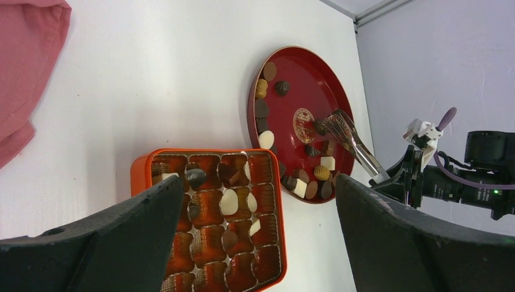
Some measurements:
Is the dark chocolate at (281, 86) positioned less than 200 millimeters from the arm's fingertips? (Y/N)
N
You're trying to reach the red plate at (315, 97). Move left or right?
right
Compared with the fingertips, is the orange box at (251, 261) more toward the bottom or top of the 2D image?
bottom
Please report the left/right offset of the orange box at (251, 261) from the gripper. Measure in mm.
left by 12 millimeters
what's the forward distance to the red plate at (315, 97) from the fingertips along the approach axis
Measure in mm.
355 millimeters
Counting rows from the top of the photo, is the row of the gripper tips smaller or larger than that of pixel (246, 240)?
smaller
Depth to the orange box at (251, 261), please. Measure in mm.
346 millimeters
